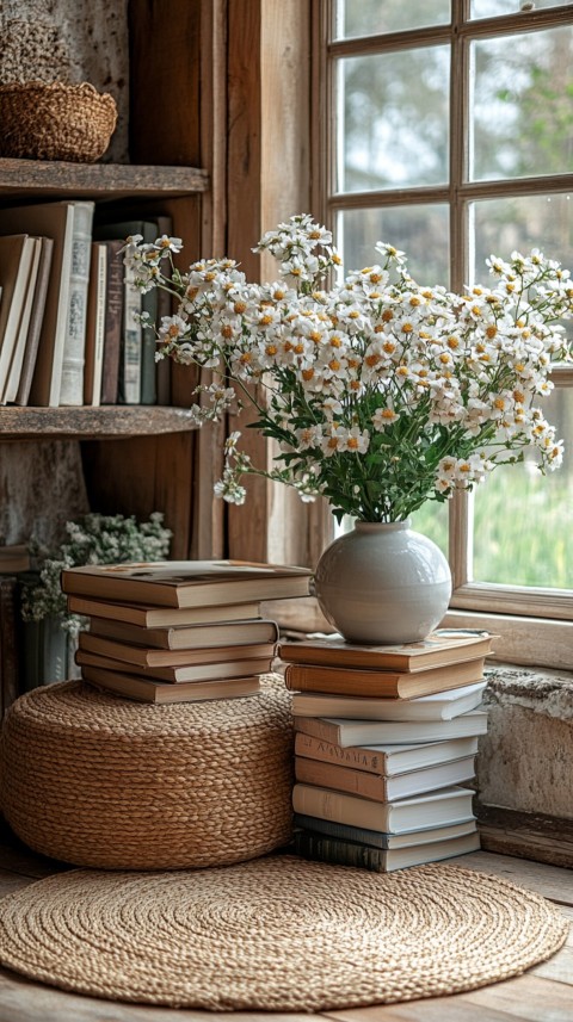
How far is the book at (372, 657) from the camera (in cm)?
274.0
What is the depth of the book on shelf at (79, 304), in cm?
308.1
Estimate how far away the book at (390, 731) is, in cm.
272.5
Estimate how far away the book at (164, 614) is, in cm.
281.6
